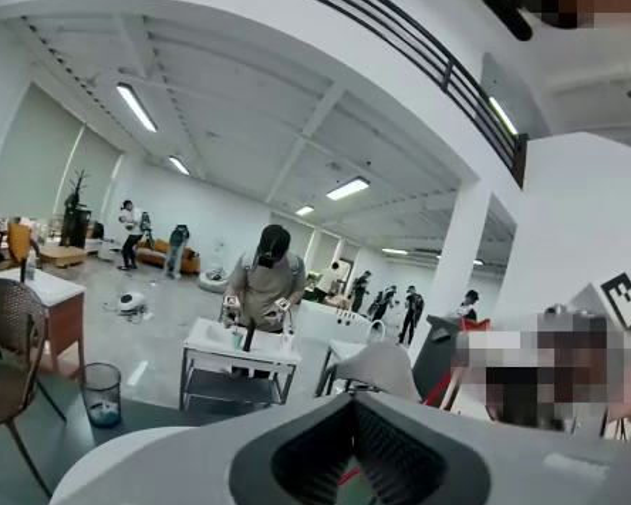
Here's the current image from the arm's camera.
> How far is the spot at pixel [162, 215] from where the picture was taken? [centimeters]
Somewhere near 478.2cm.
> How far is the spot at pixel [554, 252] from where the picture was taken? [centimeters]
Somewhere near 141.9cm.
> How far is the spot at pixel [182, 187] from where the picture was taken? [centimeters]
Somewhere near 488.2cm.
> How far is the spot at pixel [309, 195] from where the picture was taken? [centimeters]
Somewhere near 482.0cm.
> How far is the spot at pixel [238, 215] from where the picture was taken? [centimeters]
Somewhere near 526.5cm.
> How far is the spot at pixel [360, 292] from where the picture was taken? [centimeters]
Somewhere near 476.1cm.
